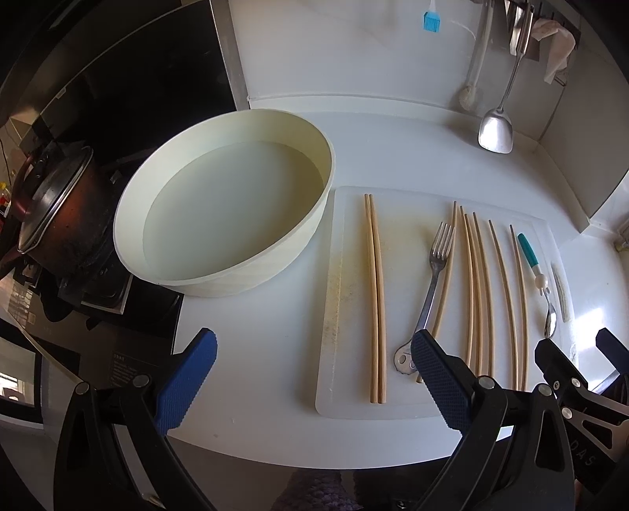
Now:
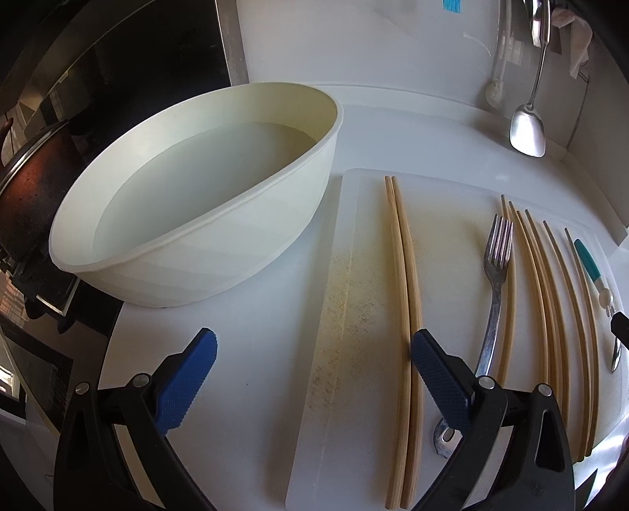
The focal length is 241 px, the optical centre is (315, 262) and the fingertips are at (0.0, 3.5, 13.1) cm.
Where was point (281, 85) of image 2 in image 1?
[279, 114]
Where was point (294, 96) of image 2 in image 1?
[292, 125]
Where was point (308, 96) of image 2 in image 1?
[304, 128]
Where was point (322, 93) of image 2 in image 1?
[315, 128]
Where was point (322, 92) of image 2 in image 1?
[315, 125]
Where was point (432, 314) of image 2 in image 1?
[390, 290]
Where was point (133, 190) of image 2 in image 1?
[166, 207]
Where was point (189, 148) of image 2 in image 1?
[206, 167]
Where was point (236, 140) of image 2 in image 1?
[247, 160]
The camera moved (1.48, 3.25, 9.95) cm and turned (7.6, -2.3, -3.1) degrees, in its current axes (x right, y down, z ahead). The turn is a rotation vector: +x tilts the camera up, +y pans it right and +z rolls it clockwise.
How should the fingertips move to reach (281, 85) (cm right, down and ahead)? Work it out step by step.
Match in image 1: (279, 114)
Lens distortion: too large to triangulate
Depth by eye: about 21.9 cm
Right of the camera: about -3.9 cm
Down from the camera: about -20.3 cm
From the fingertips = (right, down, depth) - fingertips = (-3.9, -20.3, 21.9) - (0.0, 3.5, 13.1) = (-3.9, -23.8, 8.8) cm
Is that point where the fingertips would close? no
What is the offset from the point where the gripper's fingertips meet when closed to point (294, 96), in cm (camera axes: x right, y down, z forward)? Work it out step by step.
Match in image 1: (292, 125)
Lens distortion: too large to triangulate
Depth by eye: about 21.9 cm
Right of the camera: about -2.3 cm
Down from the camera: about -18.3 cm
From the fingertips = (right, down, depth) - fingertips = (-2.3, -18.3, 21.9) - (0.0, 3.5, 13.1) = (-2.3, -21.8, 8.8) cm
Is that point where the fingertips would close? no
